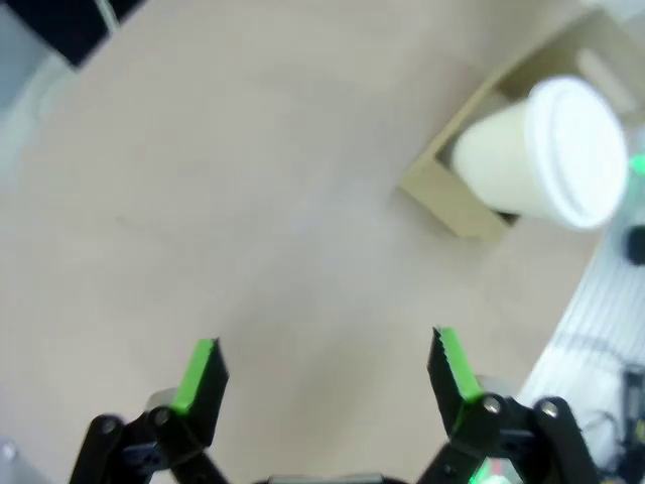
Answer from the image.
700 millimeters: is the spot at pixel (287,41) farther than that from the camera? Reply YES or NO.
NO

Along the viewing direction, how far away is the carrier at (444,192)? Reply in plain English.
The distance from the camera to the carrier at (444,192) comes out to 280 millimeters.

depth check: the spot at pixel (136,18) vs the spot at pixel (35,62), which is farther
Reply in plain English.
Between the spot at pixel (136,18) and the spot at pixel (35,62), the greater distance from the camera belongs to the spot at pixel (35,62).

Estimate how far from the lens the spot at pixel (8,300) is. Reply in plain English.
The spot at pixel (8,300) is at a depth of 295 millimeters.

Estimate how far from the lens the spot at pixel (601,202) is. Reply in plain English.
By my estimate, the spot at pixel (601,202) is 166 millimeters from the camera.

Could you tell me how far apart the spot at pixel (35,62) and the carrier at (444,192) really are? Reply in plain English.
From the spot at pixel (35,62) to the carrier at (444,192) it is 1920 millimeters.

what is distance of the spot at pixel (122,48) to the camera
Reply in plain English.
Looking through the camera, the spot at pixel (122,48) is about 324 millimeters away.

